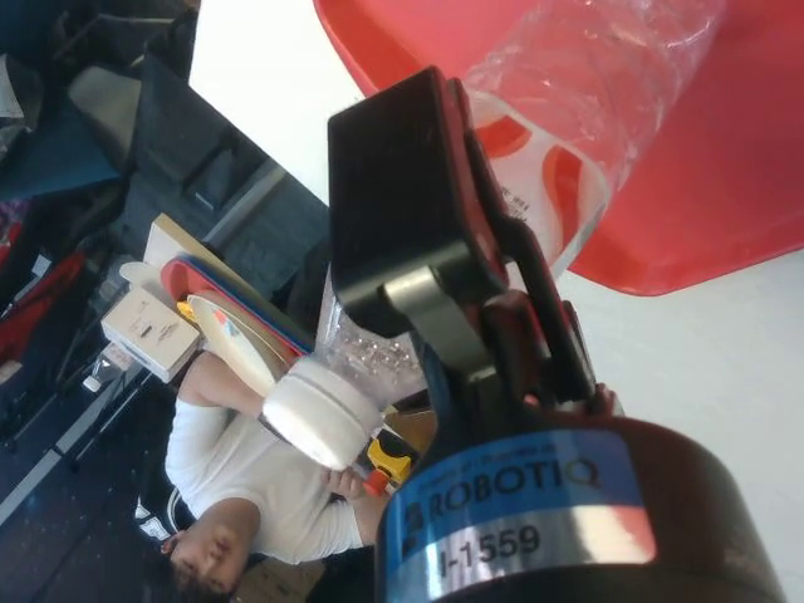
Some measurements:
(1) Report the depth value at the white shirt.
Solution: 186 cm
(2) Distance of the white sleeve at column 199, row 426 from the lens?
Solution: 180 cm
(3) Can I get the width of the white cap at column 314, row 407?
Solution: 3 cm
